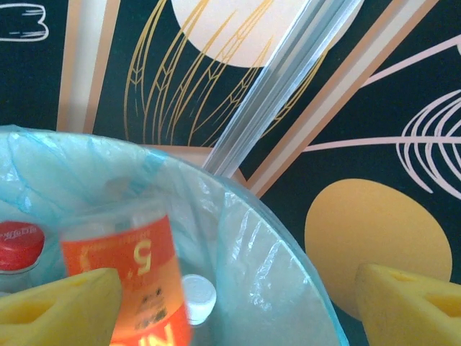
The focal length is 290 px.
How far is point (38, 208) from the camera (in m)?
0.168
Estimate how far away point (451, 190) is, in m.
0.276
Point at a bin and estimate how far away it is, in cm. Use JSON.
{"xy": [274, 303], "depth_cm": 18.0}
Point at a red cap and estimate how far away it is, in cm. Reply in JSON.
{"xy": [21, 238], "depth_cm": 16.9}
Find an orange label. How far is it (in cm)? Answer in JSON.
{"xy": [153, 316], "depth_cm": 14.0}
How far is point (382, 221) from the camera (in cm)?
32.9
